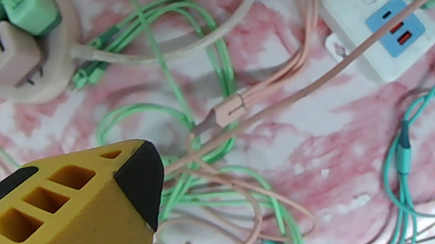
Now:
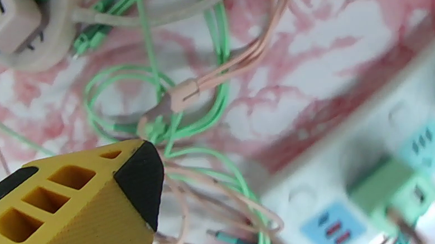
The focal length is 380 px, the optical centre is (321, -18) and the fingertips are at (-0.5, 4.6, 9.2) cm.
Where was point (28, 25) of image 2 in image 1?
[27, 62]
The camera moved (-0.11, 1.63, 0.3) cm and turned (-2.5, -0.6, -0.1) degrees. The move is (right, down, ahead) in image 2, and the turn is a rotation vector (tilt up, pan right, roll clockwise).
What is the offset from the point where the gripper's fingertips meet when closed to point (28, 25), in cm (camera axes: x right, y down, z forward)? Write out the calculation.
Same point in image 1: (27, 62)
Lens distortion: too large to triangulate
Depth by eye ≈ 18.2 cm
Right of the camera ≈ -18.8 cm
Down from the camera ≈ 2.8 cm
From the fingertips = (right, down, depth) - fingertips = (-18.8, 2.8, 18.2) - (-0.5, 4.6, 9.2) = (-18.3, -1.8, 9.0) cm
Between the fingers? no
